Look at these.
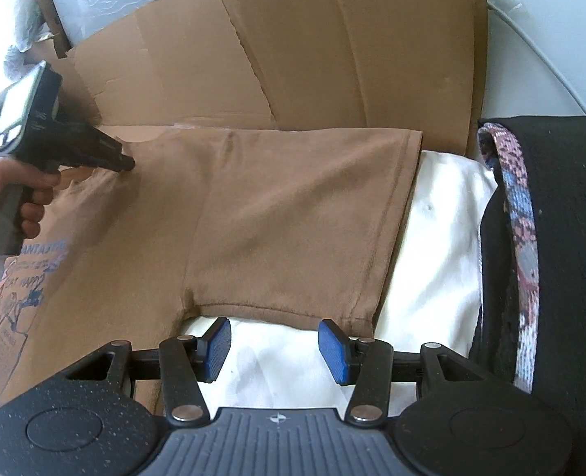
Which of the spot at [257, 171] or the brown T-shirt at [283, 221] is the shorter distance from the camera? brown T-shirt at [283, 221]
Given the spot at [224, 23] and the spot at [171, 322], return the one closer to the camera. spot at [171, 322]
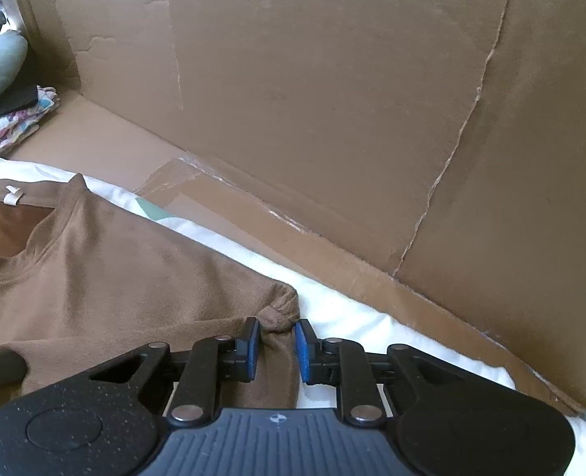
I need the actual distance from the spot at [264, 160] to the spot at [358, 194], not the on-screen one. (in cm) 7.7
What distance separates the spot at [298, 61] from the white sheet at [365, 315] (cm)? 14.3
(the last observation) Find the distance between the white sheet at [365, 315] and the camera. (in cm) 16.6
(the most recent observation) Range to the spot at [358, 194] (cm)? 17.6
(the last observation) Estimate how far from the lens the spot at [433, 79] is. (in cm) 10.2
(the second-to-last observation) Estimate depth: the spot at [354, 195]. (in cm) 22.6
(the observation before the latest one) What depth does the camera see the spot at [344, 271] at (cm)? 18.8
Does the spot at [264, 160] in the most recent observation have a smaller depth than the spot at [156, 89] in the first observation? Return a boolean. true
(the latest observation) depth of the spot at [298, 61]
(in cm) 14.0
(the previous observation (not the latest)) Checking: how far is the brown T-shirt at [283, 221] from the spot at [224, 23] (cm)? 24.3
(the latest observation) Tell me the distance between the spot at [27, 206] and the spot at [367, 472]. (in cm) 29.6
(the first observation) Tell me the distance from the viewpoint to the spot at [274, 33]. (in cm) 25.4
